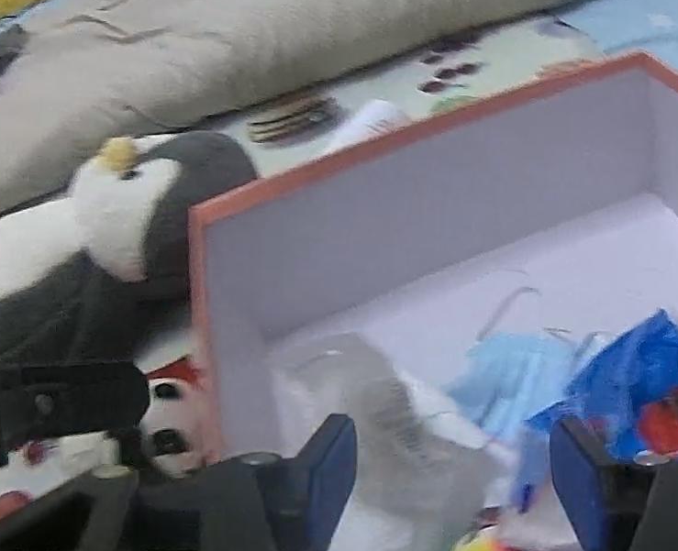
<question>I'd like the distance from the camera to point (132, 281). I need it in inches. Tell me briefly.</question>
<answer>The range from the camera to point (132, 281) is 19.1 inches.</answer>
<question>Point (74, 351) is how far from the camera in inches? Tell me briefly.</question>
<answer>The distance from the camera to point (74, 351) is 18.7 inches.</answer>
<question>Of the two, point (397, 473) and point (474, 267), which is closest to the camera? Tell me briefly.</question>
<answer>Between point (397, 473) and point (474, 267), the one closer to the camera is point (397, 473).</answer>
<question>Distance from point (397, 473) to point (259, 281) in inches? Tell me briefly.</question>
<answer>The actual distance between point (259, 281) and point (397, 473) is close to 6.7 inches.</answer>
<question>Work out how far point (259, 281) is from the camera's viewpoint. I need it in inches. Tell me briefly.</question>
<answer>The distance from the camera to point (259, 281) is 17.4 inches.</answer>
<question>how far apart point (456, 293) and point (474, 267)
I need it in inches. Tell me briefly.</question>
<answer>Taking depth into account, point (456, 293) and point (474, 267) are 1.0 inches apart.</answer>
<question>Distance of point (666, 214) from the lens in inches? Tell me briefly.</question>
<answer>Seen from the camera, point (666, 214) lies at a depth of 17.2 inches.</answer>
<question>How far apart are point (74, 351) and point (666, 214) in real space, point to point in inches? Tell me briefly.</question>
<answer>Going straight from point (74, 351) to point (666, 214) covers 17.2 inches.</answer>
